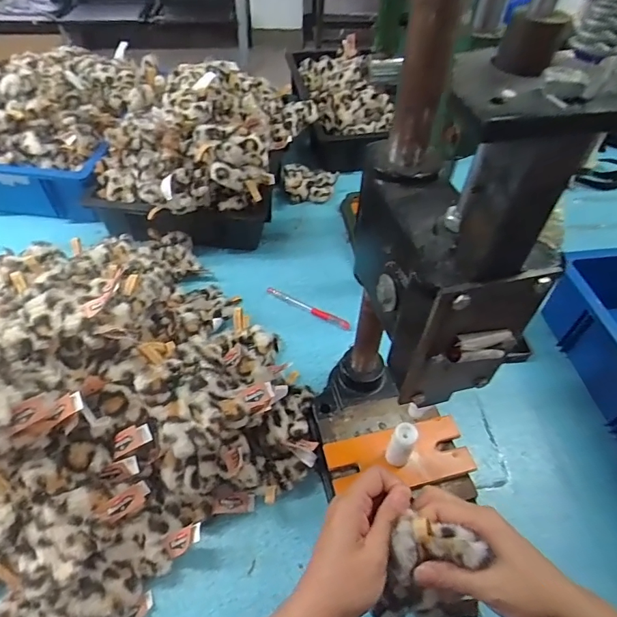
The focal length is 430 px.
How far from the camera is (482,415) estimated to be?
57.8cm

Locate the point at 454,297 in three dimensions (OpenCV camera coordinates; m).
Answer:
(0.083, -0.006, 0.241)

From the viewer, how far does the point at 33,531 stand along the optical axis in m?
0.400

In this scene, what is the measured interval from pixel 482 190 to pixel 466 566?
0.921ft

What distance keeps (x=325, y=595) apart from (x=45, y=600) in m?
0.287

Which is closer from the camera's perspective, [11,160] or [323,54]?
[11,160]

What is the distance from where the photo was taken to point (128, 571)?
0.429 metres

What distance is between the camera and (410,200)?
1.039 feet

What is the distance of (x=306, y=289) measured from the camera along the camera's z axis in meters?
0.725

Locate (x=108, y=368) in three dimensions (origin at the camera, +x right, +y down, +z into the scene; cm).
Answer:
(-22.2, 6.7, 47.5)

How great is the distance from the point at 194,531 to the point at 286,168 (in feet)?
2.313

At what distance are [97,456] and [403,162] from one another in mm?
408

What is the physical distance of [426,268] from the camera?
0.264 m

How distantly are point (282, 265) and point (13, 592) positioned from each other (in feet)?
1.792

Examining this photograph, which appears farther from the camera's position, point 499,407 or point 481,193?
point 499,407

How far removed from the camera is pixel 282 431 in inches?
19.42

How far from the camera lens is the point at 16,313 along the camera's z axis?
46.9 cm

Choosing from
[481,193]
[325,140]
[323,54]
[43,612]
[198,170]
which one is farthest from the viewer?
[323,54]

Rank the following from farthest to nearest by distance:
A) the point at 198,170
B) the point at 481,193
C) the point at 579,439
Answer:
the point at 198,170 > the point at 579,439 > the point at 481,193

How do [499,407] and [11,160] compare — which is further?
[11,160]

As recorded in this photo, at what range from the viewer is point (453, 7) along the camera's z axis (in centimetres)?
25.3

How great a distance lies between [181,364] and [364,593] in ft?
0.918

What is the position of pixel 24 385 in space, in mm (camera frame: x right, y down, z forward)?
(-293, 79, 440)
